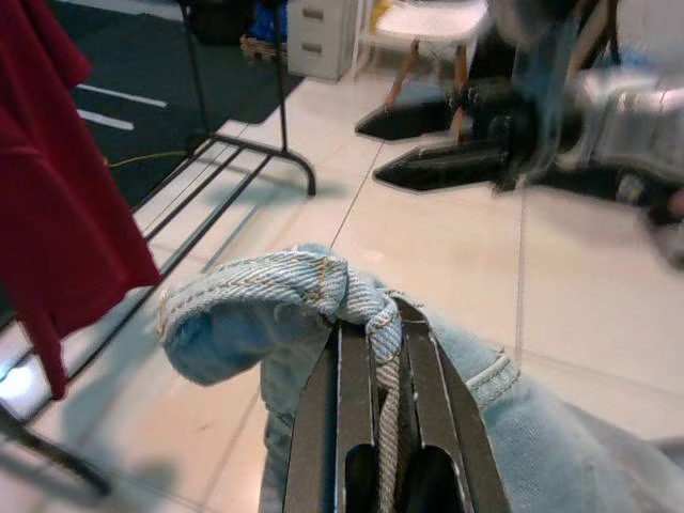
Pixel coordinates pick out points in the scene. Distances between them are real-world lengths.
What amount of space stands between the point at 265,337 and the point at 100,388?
100.9 centimetres

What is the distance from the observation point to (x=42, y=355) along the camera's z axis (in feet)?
2.18

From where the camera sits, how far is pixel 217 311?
9.4 cm

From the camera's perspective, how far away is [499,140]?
272 millimetres

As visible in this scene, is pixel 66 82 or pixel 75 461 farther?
pixel 75 461

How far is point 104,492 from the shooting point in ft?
2.65

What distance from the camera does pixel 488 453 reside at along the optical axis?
0.07 metres

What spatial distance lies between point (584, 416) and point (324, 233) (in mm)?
1193

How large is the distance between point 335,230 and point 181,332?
4.040 feet

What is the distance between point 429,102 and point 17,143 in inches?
18.94

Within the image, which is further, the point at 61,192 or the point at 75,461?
the point at 75,461

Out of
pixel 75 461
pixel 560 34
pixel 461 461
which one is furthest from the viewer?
pixel 75 461

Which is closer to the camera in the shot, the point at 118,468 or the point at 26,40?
the point at 26,40

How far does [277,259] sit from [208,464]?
0.89m

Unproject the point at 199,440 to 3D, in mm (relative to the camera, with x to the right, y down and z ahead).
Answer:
(-294, 377, 873)

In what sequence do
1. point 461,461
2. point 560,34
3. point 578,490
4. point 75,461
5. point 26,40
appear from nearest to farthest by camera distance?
point 461,461, point 578,490, point 560,34, point 26,40, point 75,461

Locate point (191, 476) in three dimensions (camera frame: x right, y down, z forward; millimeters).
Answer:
(-296, 429, 833)

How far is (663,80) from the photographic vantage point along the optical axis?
0.28 meters

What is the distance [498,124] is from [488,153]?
0.067 feet

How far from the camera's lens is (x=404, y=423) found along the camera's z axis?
0.07 meters

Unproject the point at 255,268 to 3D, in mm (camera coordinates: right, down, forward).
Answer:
(-19, 3, 92)

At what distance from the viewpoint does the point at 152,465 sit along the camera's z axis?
84.0 centimetres

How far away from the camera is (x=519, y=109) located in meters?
0.27
